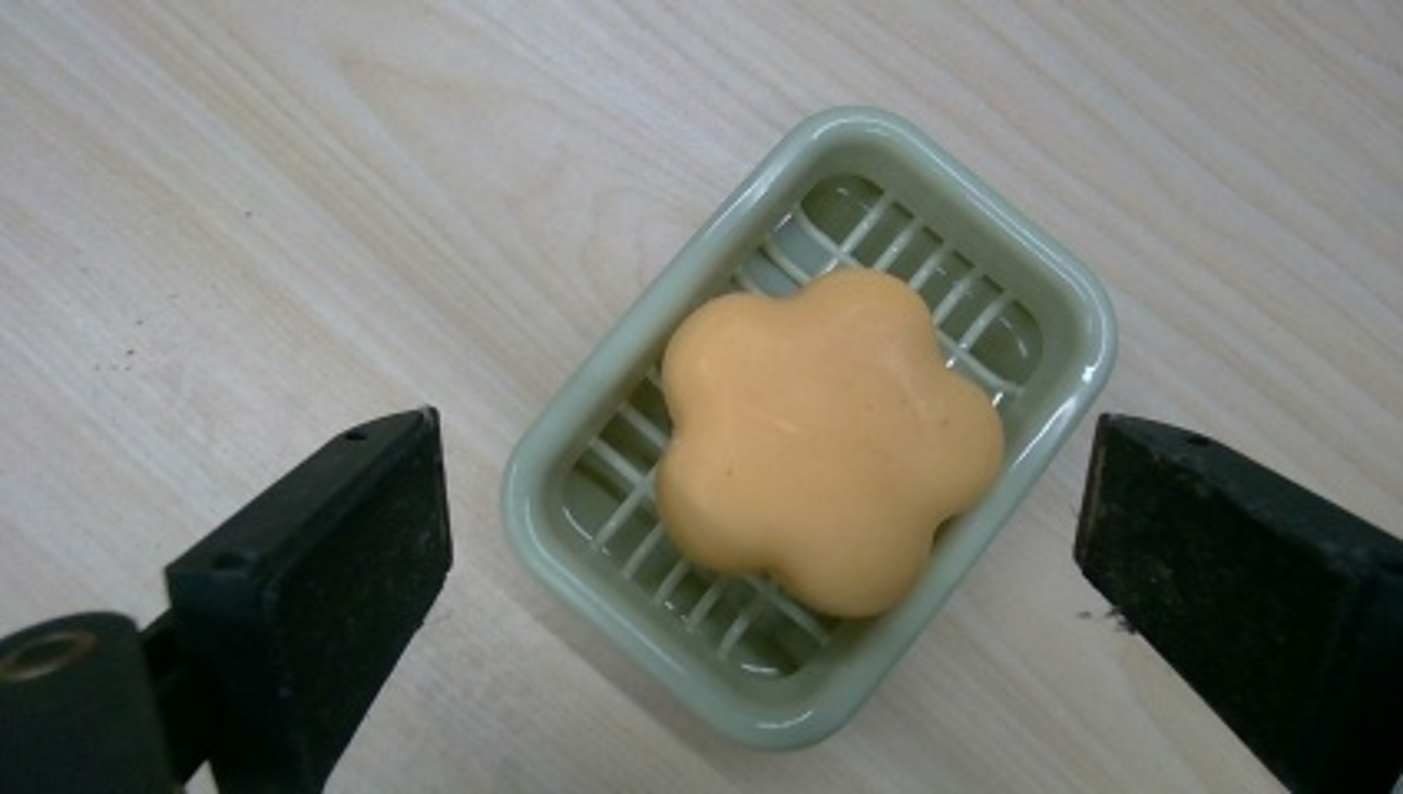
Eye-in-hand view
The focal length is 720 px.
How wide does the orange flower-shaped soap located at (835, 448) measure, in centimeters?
It measures about 5.8 centimeters.
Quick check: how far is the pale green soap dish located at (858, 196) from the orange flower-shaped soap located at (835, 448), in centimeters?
About 7.0 centimeters.
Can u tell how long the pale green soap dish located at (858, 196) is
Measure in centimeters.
Roughly 11.9 centimeters.
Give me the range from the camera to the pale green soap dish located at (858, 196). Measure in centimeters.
Maybe 16.7 centimeters.
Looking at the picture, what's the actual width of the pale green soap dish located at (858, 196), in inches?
About 3.3 inches, judging by the image.
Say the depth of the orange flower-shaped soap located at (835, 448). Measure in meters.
It's 0.126 meters away.
